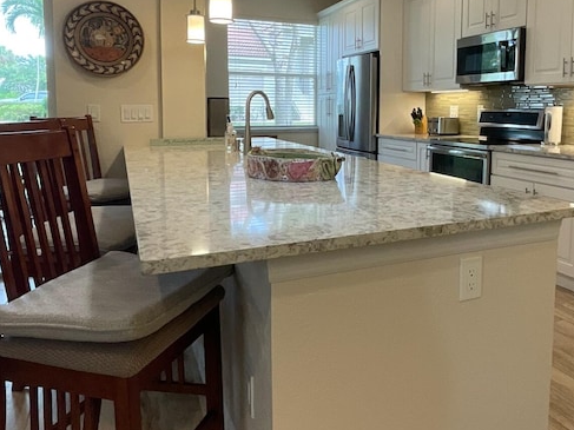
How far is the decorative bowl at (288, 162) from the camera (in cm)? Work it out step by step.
Edge pixels: (245, 163), (341, 166)
Actual span ≈ 36.2 cm
Apparent span = √((341 - 245)² + (166 - 163)²) = 96 px
Focal length ≈ 470 px
Depth = focal length × actual span / apparent span = 470 × 36.2 / 96 = 177.2 cm
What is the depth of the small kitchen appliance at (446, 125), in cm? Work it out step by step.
Edge pixels: (428, 126), (460, 126)
Actual span ≈ 31.8 cm
Apparent span = 460 - 428 = 32 px
Depth = focal length × actual span / apparent span = 470 × 31.8 / 32 = 467.1 cm
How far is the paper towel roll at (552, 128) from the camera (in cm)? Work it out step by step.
Edge pixels: (554, 105), (552, 145)
Actual span ≈ 29.2 cm
Apparent span = √((554 - 552)² + (145 - 105)²) = 40 px
Depth = focal length × actual span / apparent span = 470 × 29.2 / 40 = 343.1 cm
